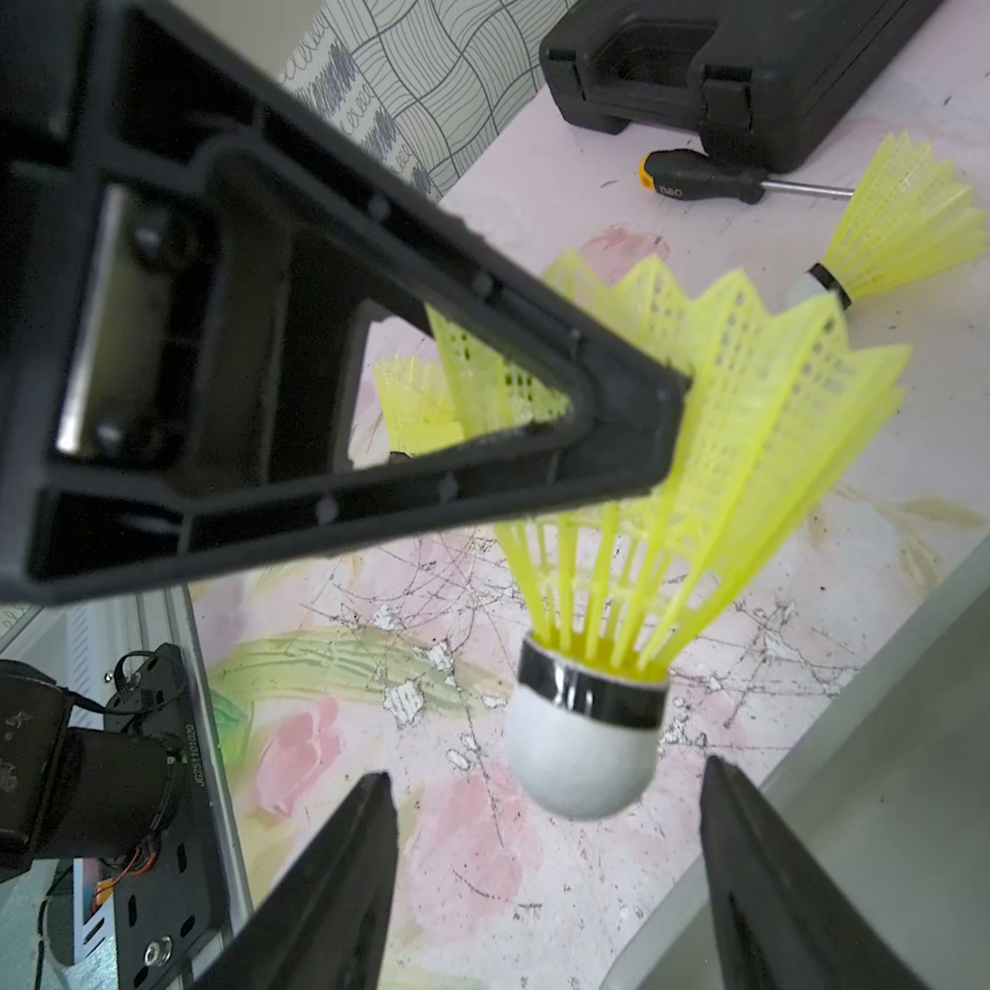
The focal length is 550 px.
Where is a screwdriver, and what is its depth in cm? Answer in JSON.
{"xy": [679, 173], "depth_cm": 35.6}
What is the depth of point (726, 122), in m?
0.329
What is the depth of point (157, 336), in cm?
6.6
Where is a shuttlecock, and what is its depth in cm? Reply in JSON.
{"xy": [596, 665], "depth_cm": 8.2}
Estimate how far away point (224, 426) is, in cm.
7.2
